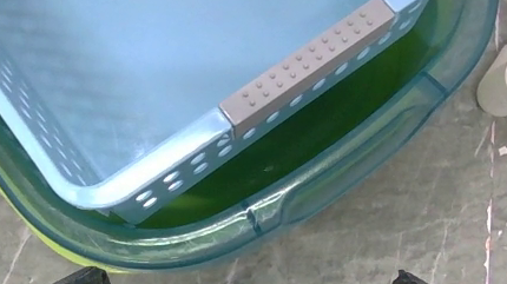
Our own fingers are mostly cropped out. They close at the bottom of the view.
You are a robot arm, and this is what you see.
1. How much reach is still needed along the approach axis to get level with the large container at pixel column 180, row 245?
About 40 mm.
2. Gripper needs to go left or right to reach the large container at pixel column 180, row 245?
I'd say left.
